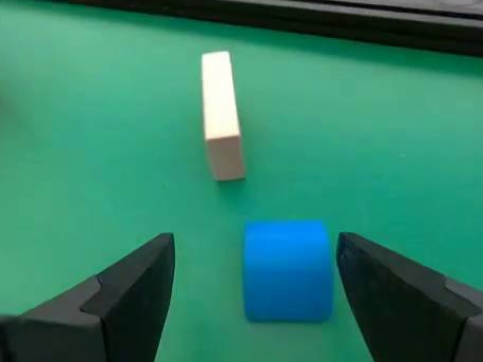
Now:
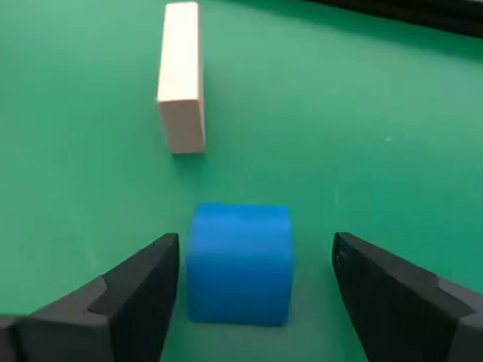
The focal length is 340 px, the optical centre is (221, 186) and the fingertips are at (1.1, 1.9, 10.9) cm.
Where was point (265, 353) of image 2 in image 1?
[312, 346]
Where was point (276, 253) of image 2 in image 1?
[314, 260]
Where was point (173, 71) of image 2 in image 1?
[215, 112]
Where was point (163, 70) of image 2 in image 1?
[207, 112]
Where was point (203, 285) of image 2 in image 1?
[253, 290]
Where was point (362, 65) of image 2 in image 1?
[377, 91]
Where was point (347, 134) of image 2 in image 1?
[367, 153]
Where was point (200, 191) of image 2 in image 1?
[246, 211]
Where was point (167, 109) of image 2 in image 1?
[212, 145]
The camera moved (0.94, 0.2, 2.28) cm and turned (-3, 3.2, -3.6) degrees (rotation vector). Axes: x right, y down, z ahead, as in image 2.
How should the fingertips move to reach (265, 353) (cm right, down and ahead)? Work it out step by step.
Same point in image 1: (312, 346)
Lens distortion: small
Corrected for the turn = (312, 346) rotated by (3, -3.2, 3.6) degrees = (281, 328)
Shift in y = 328 - 353 = -25 px
Pixels from centre = 328 - 186 = 142 px
Depth = (focal length * move down - pixels from centre * move ahead) / shift = (340 * 0.2 - 142 * 2.28) / (-25) = (68 - 323.76) / (-25) = -255.76 / (-25) = 10.2 cm
Right of the camera = (x - centre x) * depth / focal length = (265 - 221) * 10.2 / 340 = 1.3 cm
Down from the camera = (y - centre y) * depth / focal length = (353 - 186) * 10.2 / 340 = 5.0 cm
From the fingertips = (right, down, depth) - fingertips = (1.3, 5.0, 10.2) - (1.1, 1.9, 10.9) = (0.2, 3.1, -0.7) cm
Between the fingers? no
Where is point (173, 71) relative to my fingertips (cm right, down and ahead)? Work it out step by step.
Same point in image 1: (215, 112)
Lens distortion: small
Corrected for the turn = (215, 112) rotated by (3, -3.2, 3.6) degrees = (201, 92)
Shift in x = 201 - 173 = 28 px
Pixels from centre = 201 - 221 = -20 px
Depth = (focal length * move right - pixels from centre * move ahead) / shift = (340 * 0.94 - (-20) * 2.28) / 28 = (319.6 - (-45.6)) / 28 = 365.2 / 28 = 13.0 cm
Right of the camera = (x - centre x) * depth / focal length = (173 - 221) * 13.0 / 340 = -1.8 cm
Down from the camera = (y - centre y) * depth / focal length = (71 - 186) * 13.0 / 340 = -4.4 cm
From the fingertips = (right, down, depth) - fingertips = (-1.8, -4.4, 13.0) - (1.1, 1.9, 10.9) = (-2.9, -6.3, 2.1) cm
Between the fingers? no
